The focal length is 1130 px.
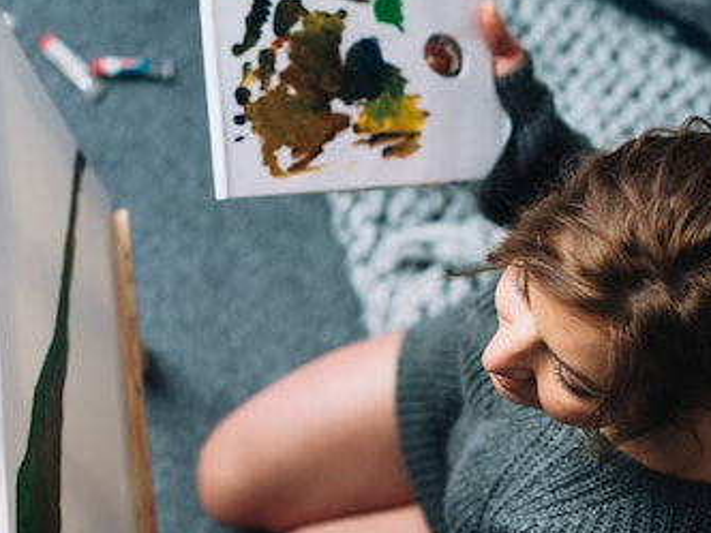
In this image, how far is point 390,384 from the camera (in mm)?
1088

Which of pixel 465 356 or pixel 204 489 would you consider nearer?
pixel 465 356

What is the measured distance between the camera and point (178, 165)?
1428 mm

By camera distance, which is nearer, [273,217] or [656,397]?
[656,397]

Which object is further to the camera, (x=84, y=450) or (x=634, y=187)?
(x=84, y=450)

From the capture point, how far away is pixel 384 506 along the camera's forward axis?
1134 mm

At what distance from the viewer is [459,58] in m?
1.06

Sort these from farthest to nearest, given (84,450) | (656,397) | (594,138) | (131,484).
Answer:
(594,138) → (131,484) → (84,450) → (656,397)

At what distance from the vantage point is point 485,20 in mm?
1054

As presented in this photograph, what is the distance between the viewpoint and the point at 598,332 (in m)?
0.65

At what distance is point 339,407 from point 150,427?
320 millimetres

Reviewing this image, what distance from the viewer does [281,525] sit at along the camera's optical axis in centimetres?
120

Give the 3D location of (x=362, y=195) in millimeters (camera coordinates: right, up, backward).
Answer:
(8, 85, -1381)

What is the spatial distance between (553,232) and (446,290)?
61cm

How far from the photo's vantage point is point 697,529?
796 millimetres

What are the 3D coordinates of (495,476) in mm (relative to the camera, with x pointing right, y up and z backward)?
(107, -161, -875)

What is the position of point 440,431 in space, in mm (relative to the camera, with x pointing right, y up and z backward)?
(79, -154, -1066)

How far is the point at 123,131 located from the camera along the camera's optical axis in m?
1.43

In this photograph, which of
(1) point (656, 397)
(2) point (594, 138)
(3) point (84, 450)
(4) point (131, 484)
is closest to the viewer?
(1) point (656, 397)

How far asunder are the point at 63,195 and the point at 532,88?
0.43m

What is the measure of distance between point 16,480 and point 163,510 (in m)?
0.62

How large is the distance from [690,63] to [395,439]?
620 millimetres

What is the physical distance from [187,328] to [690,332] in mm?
824
